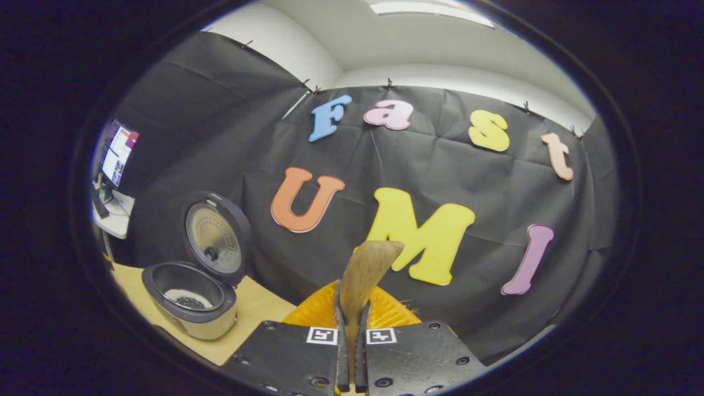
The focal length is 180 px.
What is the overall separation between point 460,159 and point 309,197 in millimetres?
635

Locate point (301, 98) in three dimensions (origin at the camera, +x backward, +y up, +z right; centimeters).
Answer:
(-106.0, 98.3, -34.7)

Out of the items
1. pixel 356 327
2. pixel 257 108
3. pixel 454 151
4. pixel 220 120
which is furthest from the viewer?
pixel 257 108

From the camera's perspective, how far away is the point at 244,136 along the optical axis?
853mm

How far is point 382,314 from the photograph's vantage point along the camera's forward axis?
0.292 ft

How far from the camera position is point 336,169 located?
0.753m

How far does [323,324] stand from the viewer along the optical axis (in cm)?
8.0

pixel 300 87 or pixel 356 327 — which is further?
pixel 300 87

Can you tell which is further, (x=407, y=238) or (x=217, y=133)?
(x=217, y=133)

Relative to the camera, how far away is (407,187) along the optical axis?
1.998 ft

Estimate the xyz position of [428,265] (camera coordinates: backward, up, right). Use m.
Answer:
(-0.507, -0.182, 0.253)

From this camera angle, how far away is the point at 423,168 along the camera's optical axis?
23.76 inches

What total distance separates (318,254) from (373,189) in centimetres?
34.8

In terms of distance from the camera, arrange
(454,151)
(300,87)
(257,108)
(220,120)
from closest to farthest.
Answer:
(454,151) → (220,120) → (257,108) → (300,87)

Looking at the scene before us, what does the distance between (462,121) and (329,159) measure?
0.646 meters

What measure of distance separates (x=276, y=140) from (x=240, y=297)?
0.979 meters

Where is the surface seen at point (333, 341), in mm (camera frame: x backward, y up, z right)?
(-61, -64, -6)

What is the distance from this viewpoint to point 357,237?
0.632 m

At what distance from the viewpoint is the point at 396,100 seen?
2.458 feet

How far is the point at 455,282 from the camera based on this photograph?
45.4 centimetres

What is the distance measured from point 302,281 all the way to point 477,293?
25.25 inches

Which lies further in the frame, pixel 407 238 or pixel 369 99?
pixel 369 99

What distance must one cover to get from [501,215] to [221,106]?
58.03 inches
